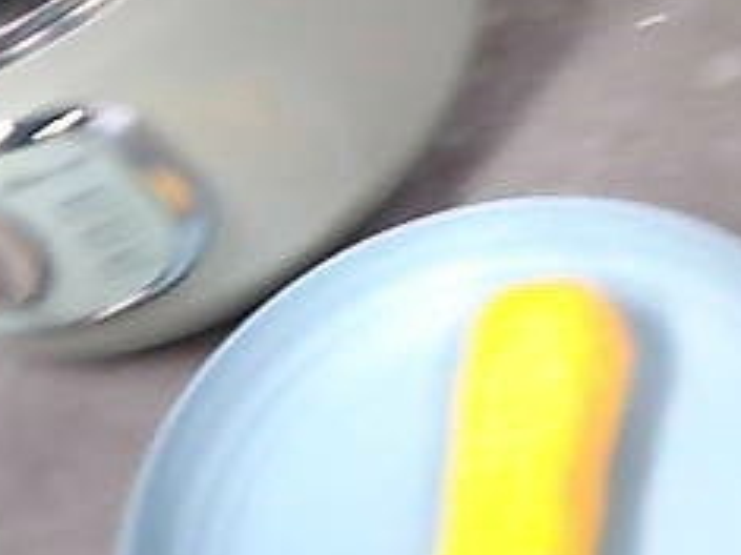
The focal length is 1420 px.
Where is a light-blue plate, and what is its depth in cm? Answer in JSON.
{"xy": [279, 528], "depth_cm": 40.0}
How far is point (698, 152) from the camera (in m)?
0.422
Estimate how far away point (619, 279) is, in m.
0.394
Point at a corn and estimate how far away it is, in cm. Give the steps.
Pixel: (547, 370)
Edge pixels: (442, 518), (597, 545)
Apparent size = sqrt((597 - 442)**2 + (545 - 518)**2) = 157 px
Actual size ~ 3.7 cm
Depth = focal length * actual size / apparent size = 1420 * 3.7 / 157 = 33.5 cm
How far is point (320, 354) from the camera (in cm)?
42.0
